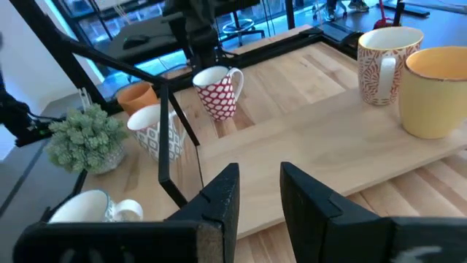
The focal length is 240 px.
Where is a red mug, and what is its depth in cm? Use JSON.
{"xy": [213, 85], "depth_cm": 50.3}
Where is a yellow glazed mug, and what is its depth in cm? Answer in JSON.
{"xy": [433, 84], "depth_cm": 27.2}
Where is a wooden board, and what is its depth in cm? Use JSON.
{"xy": [343, 138], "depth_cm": 37.6}
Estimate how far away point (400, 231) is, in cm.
3.8
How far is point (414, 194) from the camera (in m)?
0.326
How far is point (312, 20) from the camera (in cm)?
329.7
